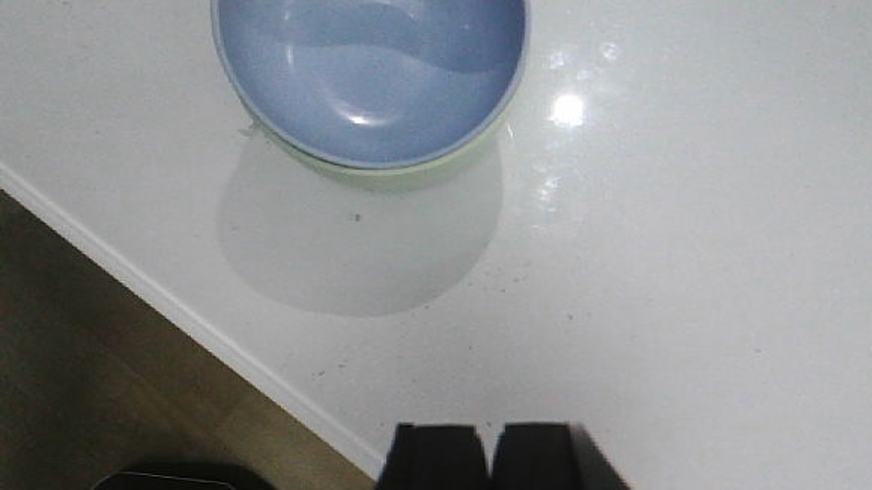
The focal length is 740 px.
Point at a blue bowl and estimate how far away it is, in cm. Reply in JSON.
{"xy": [372, 50], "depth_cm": 39.1}
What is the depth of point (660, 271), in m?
0.371
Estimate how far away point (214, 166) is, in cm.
38.3
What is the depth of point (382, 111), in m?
0.390
